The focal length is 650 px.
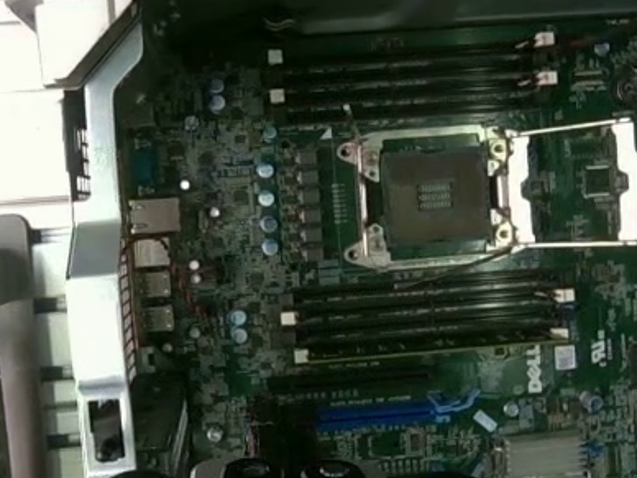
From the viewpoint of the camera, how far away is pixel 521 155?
0.354m

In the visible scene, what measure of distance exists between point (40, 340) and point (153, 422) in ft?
0.417

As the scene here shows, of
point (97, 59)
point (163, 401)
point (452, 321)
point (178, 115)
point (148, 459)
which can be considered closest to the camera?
point (97, 59)

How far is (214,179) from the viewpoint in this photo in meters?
0.345

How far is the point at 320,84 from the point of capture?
34.7cm

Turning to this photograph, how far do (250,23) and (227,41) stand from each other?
0.025 m

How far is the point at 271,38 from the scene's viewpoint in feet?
1.107

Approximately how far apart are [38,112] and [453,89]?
23.1 cm

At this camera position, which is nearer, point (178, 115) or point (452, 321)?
point (178, 115)

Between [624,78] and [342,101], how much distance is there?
6.05 inches

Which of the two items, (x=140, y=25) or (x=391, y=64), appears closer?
(x=140, y=25)

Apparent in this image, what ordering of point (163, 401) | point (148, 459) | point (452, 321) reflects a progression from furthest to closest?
point (452, 321)
point (163, 401)
point (148, 459)

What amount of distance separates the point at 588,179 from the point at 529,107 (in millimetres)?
52

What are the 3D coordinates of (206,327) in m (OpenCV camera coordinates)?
(-0.061, 0.048, 0.347)

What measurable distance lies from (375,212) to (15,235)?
20.1 centimetres

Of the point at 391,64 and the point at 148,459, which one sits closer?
the point at 148,459

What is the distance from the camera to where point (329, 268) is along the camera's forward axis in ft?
1.165

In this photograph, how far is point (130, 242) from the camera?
31.0cm

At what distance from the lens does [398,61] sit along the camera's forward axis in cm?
35.4

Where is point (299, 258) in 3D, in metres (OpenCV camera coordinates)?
(-0.011, 0.011, 0.352)

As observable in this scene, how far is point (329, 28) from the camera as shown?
13.49 inches

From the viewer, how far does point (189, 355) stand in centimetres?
34.7

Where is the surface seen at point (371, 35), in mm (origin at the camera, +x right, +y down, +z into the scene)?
(28, -110, 351)
